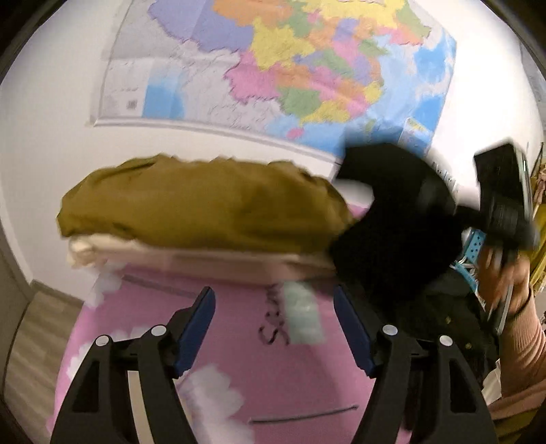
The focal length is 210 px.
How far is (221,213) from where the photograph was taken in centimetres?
25.1

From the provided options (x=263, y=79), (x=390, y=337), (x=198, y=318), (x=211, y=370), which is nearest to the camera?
(x=390, y=337)

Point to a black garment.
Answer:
[392, 222]

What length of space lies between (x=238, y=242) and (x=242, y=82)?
0.355m

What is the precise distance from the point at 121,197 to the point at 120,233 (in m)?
0.051

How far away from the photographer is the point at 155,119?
37.1 cm

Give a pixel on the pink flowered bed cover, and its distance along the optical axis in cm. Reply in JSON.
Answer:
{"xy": [238, 335], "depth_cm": 21.9}

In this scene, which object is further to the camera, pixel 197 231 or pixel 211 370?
pixel 197 231

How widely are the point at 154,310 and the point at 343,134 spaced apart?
514 millimetres

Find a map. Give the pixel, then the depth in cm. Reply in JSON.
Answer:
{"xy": [290, 68], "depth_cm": 34.7}

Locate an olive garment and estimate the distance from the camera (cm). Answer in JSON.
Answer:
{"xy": [204, 202], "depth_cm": 24.9}

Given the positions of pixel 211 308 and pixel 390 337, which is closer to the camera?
pixel 390 337

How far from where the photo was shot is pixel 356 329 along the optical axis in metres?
0.079

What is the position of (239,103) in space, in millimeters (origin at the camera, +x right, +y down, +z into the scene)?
(-71, -287, 385)

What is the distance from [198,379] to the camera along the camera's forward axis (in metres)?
0.161

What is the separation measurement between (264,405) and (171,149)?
1.664ft

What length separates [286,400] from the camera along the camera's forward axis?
16.6 centimetres

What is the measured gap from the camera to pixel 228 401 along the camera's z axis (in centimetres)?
15.2

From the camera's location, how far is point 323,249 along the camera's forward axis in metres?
0.296

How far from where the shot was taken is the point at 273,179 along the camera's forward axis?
303 mm

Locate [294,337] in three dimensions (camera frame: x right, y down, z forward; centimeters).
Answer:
(2.7, 12.3, 23.6)
